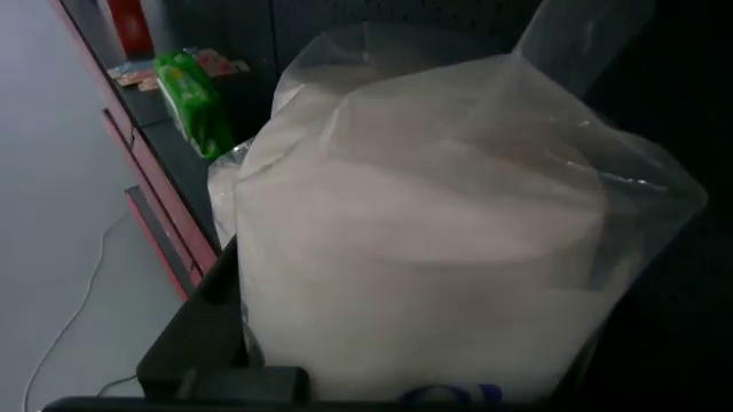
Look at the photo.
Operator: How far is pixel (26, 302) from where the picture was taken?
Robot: 121.6 cm
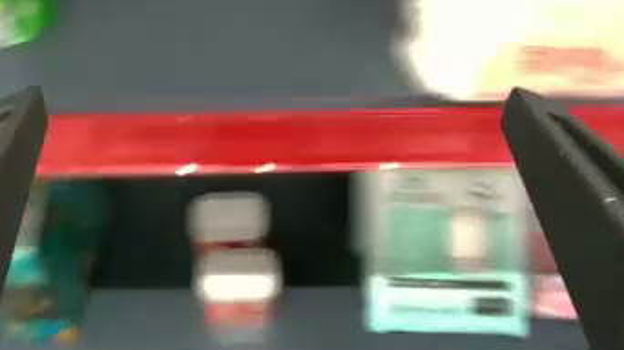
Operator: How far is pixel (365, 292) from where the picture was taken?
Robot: 72.9 cm
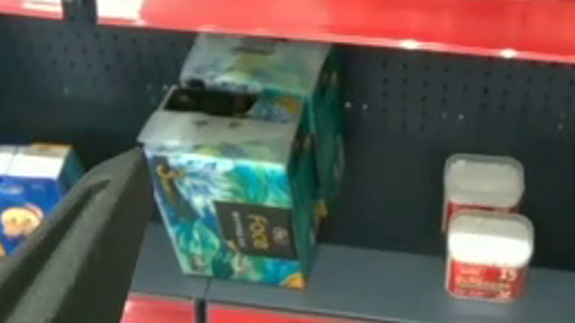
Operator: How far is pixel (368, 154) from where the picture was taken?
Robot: 87.2 cm
